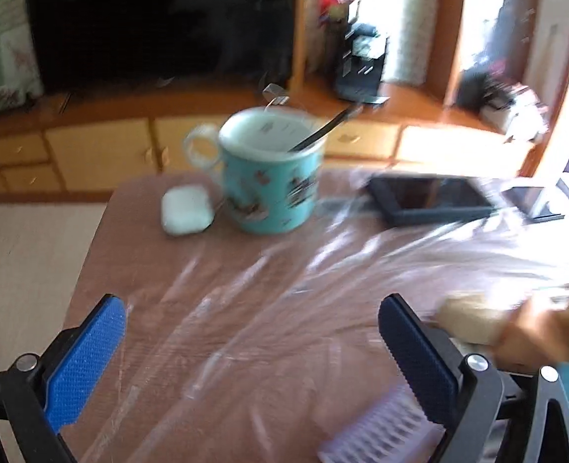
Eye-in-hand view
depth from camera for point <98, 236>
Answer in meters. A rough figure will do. approx. 0.24 m
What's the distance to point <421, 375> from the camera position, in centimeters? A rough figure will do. approx. 8 cm
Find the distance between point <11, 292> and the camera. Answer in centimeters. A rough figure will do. approx. 91 cm
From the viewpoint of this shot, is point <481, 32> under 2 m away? yes
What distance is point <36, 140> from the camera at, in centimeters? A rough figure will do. approx. 104 cm
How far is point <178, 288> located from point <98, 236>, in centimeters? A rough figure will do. approx. 10 cm
